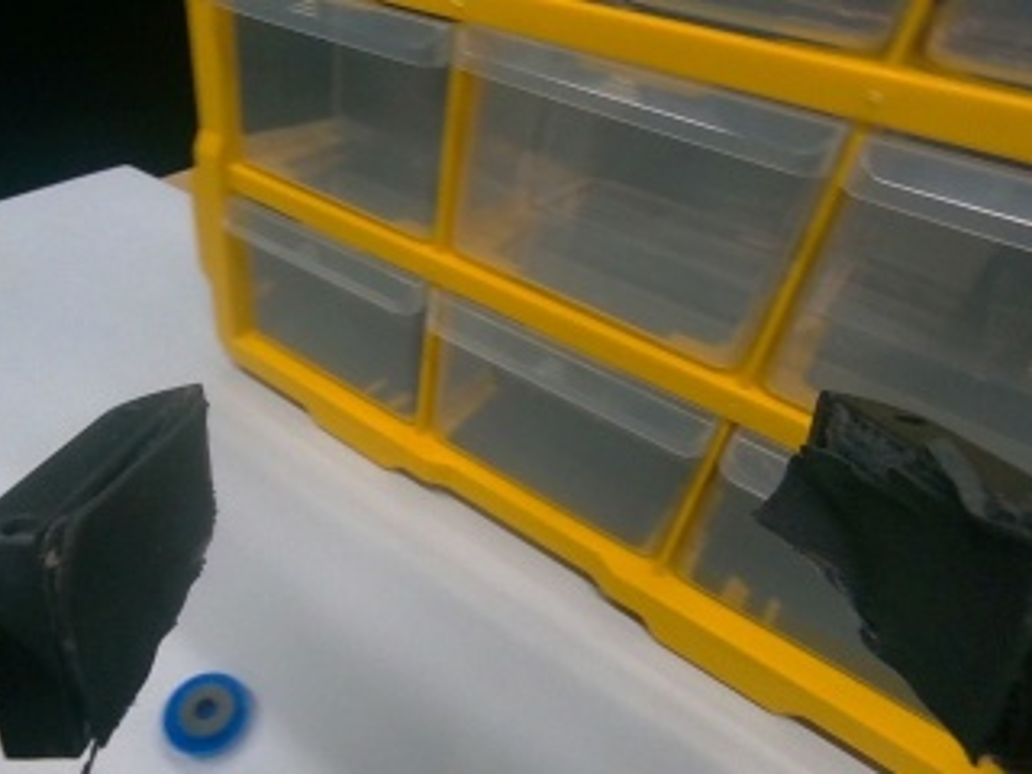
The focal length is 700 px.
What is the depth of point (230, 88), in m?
0.305
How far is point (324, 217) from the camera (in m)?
0.300
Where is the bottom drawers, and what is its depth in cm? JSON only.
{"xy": [565, 427], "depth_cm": 27.8}
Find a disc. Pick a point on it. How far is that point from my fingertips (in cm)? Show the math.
Where the fingertips would meet: at (486, 426), depth ≈ 11.2 cm
Disc: at (204, 714), depth ≈ 24.3 cm
Ahead = object depth - fingertip depth = 24.3 - 11.2 = 13.1 cm
Right of the fingertips ≈ -8.7 cm
Down from the fingertips ≈ 10.8 cm
Total distance = √(ahead² + right² + down²) = √(13.1² + (-8.7)² + 10.8²) = 19.1 cm
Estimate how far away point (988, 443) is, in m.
0.187
